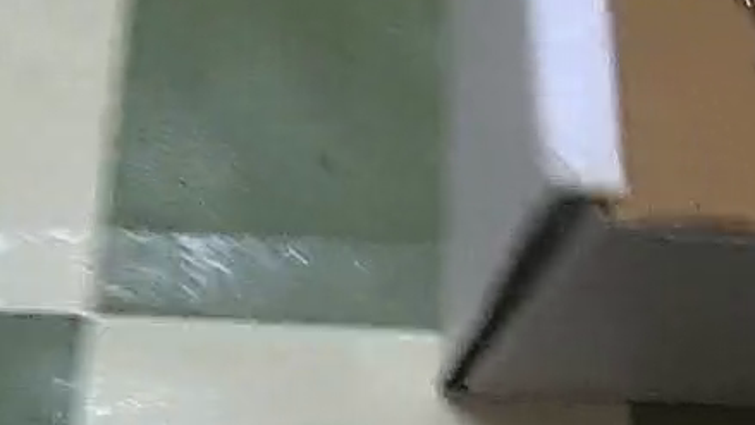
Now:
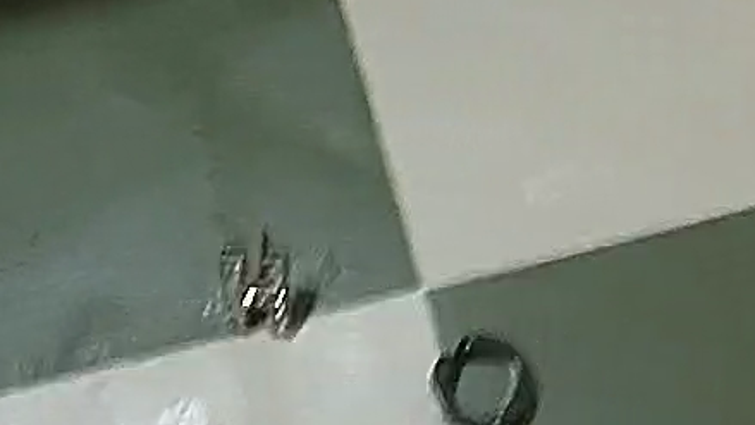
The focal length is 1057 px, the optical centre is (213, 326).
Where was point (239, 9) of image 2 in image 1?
out of view
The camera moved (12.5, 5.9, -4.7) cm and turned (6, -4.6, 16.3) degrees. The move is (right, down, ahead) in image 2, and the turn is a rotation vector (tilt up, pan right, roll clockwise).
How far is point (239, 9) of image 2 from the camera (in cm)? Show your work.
Same point in image 1: out of view, so can't triangulate
Depth by eye ≈ 15.8 cm
